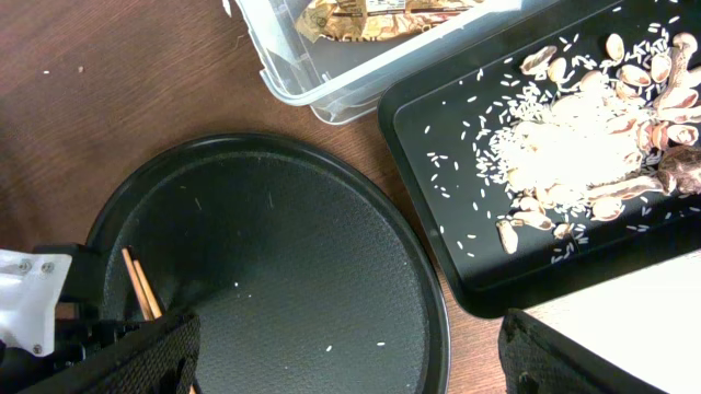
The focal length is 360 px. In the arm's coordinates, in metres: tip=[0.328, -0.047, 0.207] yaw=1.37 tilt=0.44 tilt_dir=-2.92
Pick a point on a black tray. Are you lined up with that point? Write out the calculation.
Black tray: at (497, 280)
Going straight down, the gripper lands at: (394, 230)
Offset right in the image ≈ 0.083 m
Offset up in the image ≈ -0.039 m
Image right, in the arm's axes = (cos(yaw), sin(yaw)) = (cos(1.37), sin(1.37)) = (0.199, 0.980)
Image up, in the arm's axes = (-sin(yaw), cos(yaw)) = (-0.980, 0.199)
Move = offset right × image right + offset up × image up = 0.083 × (0.199, 0.980) + (-0.039) × (-0.980, 0.199) = (0.055, 0.074) m
Target = tip + move = (0.328, -0.047) + (0.055, 0.074) = (0.383, 0.027) m
Length of the move = √(0.055² + 0.074²) = 0.092 m
Lined up (within 0.02 m)? 0.092 ≥ 0.02, so no
